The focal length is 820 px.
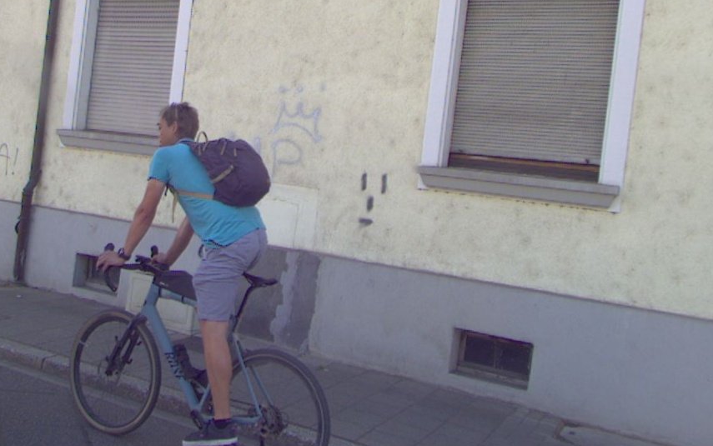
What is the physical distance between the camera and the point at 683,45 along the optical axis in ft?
20.8

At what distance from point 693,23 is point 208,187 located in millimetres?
3880

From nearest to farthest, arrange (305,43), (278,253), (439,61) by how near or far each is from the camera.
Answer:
1. (278,253)
2. (439,61)
3. (305,43)

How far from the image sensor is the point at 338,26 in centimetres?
730

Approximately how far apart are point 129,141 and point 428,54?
3072 mm

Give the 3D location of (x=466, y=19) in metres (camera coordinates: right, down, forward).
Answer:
(0.89, -1.63, 7.02)

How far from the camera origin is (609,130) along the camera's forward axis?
6539 millimetres

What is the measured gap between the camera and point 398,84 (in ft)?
23.3

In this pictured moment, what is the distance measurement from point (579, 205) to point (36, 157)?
547 cm

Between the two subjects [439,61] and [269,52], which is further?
[269,52]

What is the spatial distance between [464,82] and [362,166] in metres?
1.08

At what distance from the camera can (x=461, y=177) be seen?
676cm

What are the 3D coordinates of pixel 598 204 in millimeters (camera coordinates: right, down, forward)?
(1746, -140, 6450)

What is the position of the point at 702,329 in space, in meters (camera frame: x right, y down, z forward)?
(2.34, 0.70, 6.19)

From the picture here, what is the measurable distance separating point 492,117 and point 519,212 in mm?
794

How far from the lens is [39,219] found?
335 inches

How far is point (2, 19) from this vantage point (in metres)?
8.85

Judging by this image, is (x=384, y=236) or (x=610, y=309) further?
(x=384, y=236)

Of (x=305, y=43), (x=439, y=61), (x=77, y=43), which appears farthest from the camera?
(x=77, y=43)

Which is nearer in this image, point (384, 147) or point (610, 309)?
point (610, 309)

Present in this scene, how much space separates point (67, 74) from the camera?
27.8ft

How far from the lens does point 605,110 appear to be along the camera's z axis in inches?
262

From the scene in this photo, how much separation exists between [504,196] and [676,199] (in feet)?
3.88
